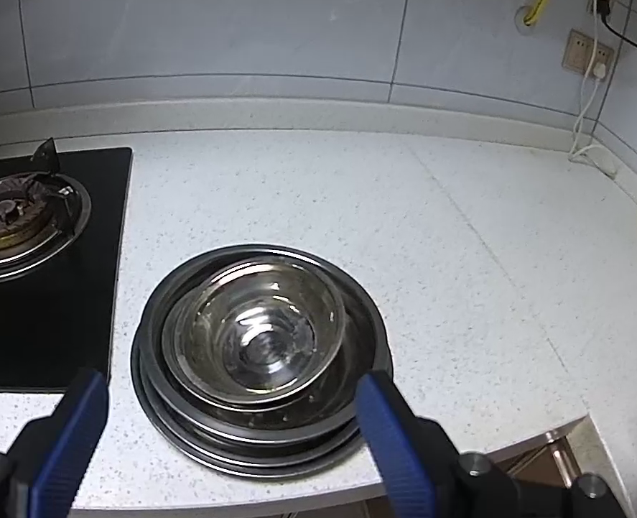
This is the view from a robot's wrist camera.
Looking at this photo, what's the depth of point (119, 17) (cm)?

50.7 cm

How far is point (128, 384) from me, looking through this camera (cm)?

30.9 cm

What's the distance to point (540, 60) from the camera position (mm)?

730 mm

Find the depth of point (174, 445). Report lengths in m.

0.262 m

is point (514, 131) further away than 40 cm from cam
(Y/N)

Y

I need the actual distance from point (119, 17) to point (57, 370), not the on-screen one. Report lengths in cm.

48.6 cm

